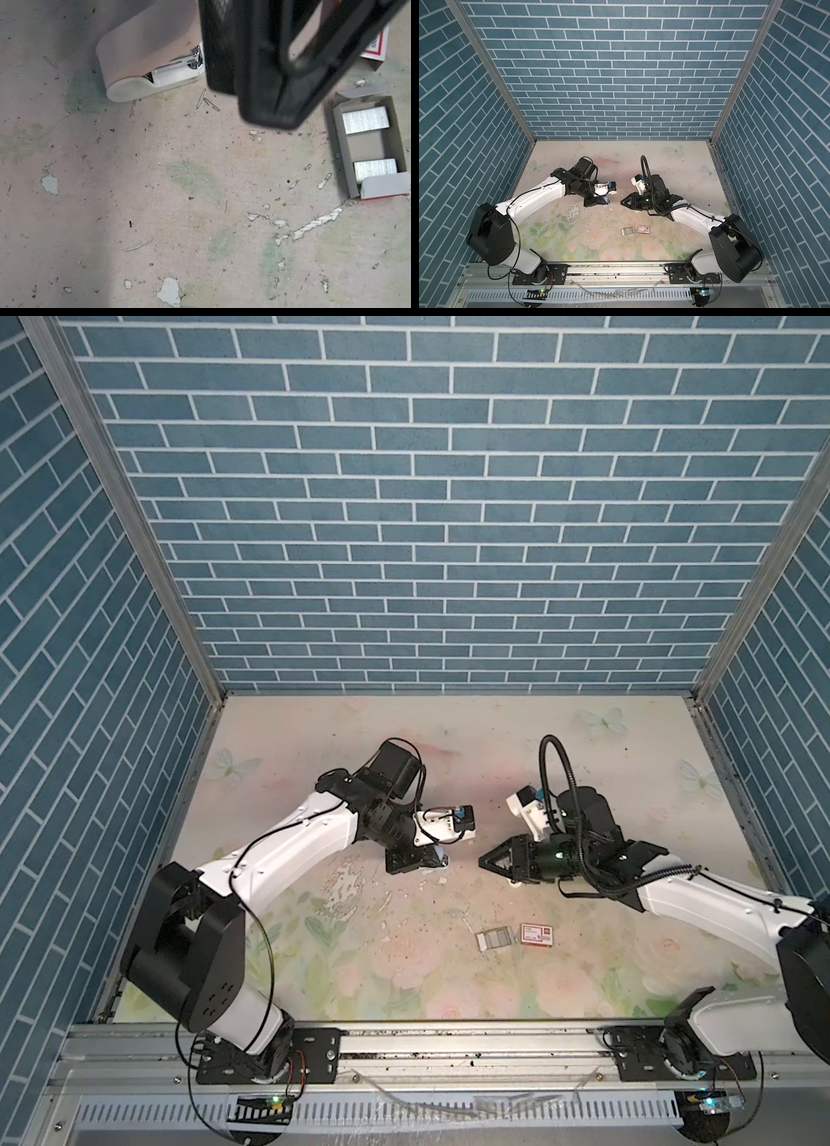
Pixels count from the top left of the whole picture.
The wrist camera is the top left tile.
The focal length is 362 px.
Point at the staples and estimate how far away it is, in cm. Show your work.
Position in the image: (365, 119)
Opposite edges: (343, 124), (388, 116)
Span in pixels = √((388 - 343)² + (124 - 116)²) = 46 px
Actual span ≈ 2.6 cm
Depth = focal length × actual span / span in pixels = 362 × 2.6 / 46 = 20.5 cm
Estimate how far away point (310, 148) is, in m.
0.216
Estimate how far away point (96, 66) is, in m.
0.226
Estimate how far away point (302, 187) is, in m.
0.214
